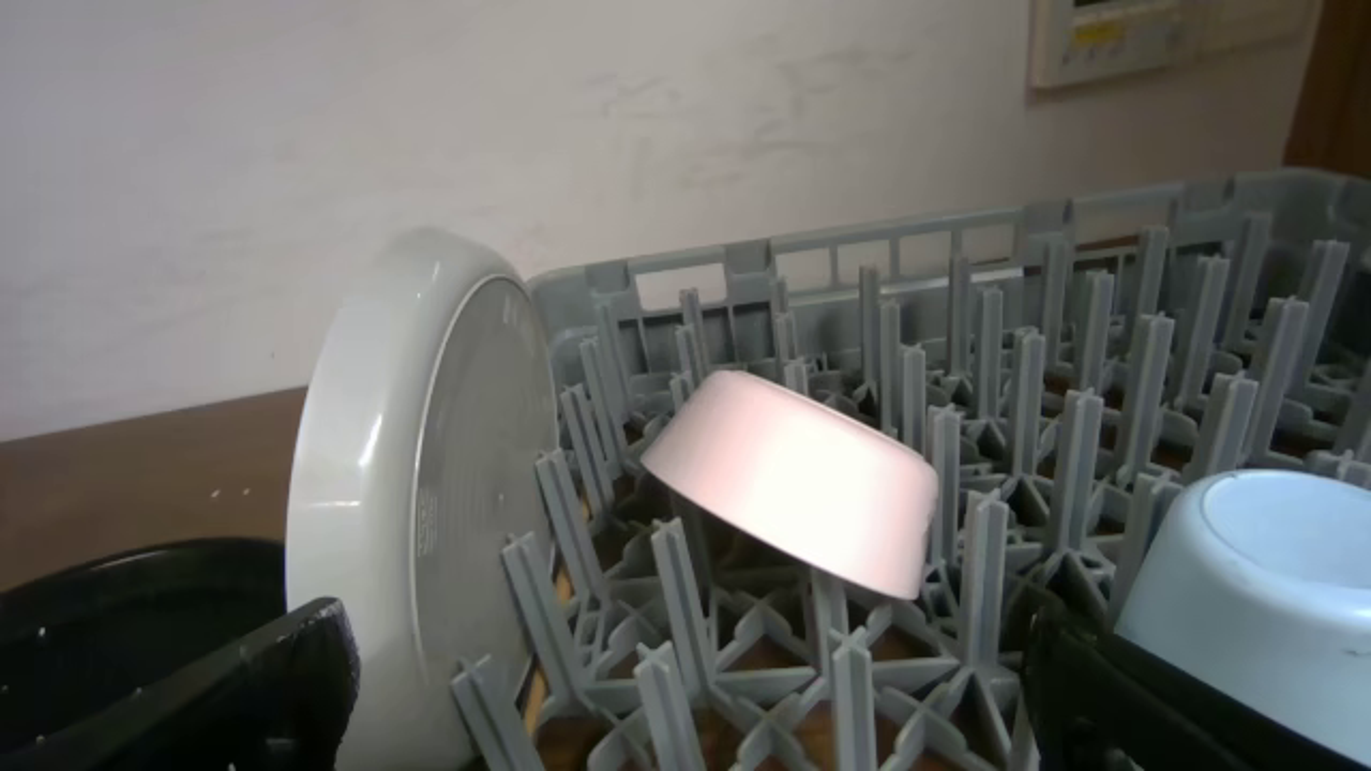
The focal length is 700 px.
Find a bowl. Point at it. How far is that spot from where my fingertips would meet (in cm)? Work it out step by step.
Where the fingertips would meet: pixel (677, 638), depth ~ 9.5 cm
Bowl: pixel (793, 482), depth ~ 23.6 cm
Ahead = object depth - fingertip depth = 23.6 - 9.5 = 14.1 cm
Right of the fingertips ~ 3.9 cm
Down from the fingertips ~ -0.1 cm
Straight-line distance = sqrt(ahead**2 + right**2 + down**2) = sqrt(14.1**2 + 3.9**2 + (-0.1)**2) = 14.6 cm
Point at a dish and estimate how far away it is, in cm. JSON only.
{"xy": [418, 493], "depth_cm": 20.1}
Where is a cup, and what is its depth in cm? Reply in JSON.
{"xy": [1267, 568], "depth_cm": 16.2}
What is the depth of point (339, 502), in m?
0.185
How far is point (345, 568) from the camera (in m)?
0.184
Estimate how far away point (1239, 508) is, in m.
0.178
